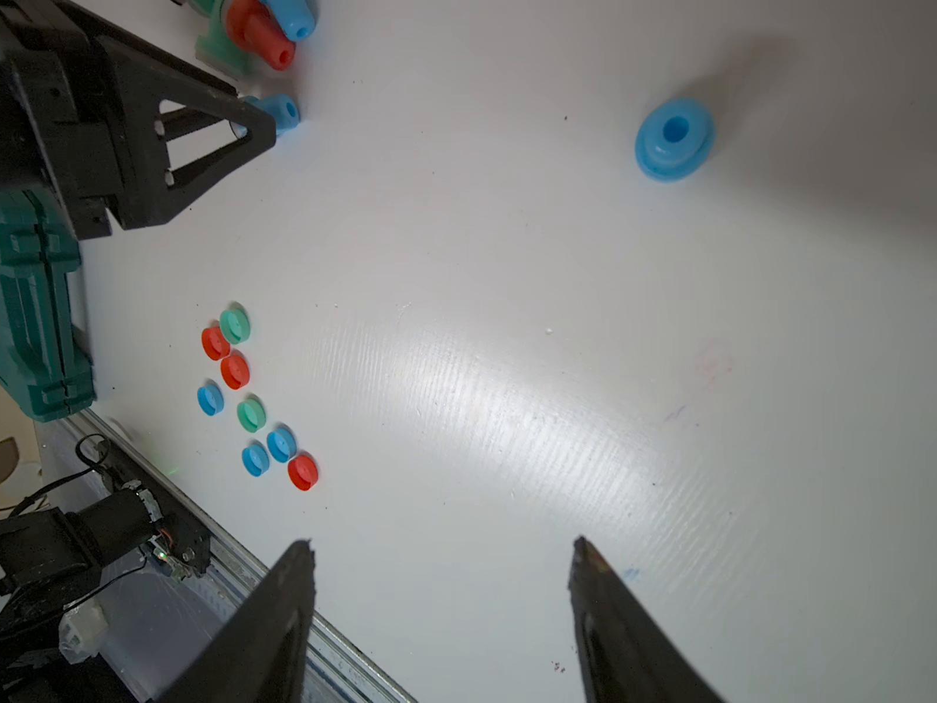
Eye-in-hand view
**Splitting the picture with one vertical line so the red cap seen at (215, 345) and the blue cap seen at (676, 135) land on different sides, which side gets the red cap seen at (215, 345): right or left?**
Left

**Do you agree or disagree: the gripper isn't to the right of the red cap seen at (215, 345) in the wrist camera image.**
Disagree

**Which side border of the image, right or left, has less space between it and the blue cap seen at (676, 135)?**
Right

**With +z pointing forward from the camera, does the blue cap seen at (676, 135) have the greater z coordinate compared with the red cap seen at (215, 345)?**
No

